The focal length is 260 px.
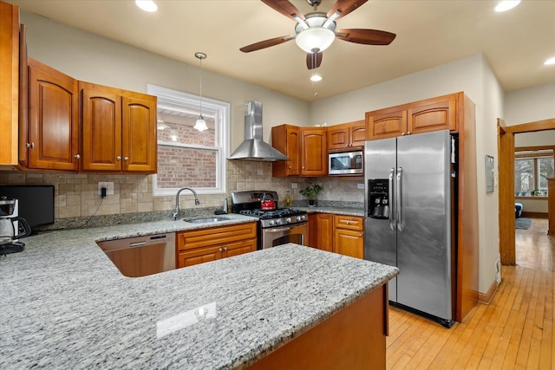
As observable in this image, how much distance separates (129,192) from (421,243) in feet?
10.1

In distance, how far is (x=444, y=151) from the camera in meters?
2.45

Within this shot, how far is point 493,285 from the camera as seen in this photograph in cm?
315

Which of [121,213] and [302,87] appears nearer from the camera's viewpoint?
[121,213]

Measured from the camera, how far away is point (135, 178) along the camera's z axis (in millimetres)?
2867

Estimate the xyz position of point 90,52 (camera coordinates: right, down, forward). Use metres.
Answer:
(-1.85, -1.31, 2.58)

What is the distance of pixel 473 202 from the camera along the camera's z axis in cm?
278

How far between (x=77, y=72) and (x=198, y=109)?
4.19 ft

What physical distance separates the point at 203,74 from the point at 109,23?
1.15 m

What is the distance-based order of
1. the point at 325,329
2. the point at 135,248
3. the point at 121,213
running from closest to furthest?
the point at 325,329 → the point at 135,248 → the point at 121,213

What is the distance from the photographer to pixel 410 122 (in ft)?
9.48

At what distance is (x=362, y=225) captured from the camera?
3357 mm

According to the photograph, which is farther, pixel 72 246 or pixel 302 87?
pixel 302 87

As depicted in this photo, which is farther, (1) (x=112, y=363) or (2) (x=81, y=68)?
(2) (x=81, y=68)

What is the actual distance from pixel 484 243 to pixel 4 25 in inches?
170

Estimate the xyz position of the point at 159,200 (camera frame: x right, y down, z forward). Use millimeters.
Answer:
(-1362, 181, 3031)

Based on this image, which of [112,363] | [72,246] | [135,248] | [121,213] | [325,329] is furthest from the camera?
[121,213]

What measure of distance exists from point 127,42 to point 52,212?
72.9 inches

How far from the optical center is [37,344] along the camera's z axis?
0.64 m

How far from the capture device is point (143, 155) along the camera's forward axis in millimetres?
2590

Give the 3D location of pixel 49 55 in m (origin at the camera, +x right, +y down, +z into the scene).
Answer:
(-2.07, -1.18, 2.38)

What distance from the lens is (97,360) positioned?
1.87ft

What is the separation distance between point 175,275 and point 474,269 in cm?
311
